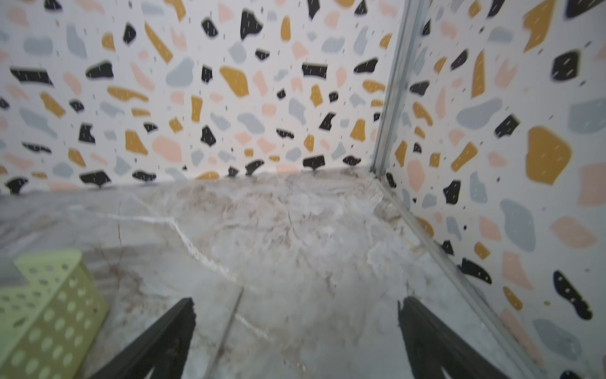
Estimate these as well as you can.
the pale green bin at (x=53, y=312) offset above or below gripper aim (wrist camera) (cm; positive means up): -9
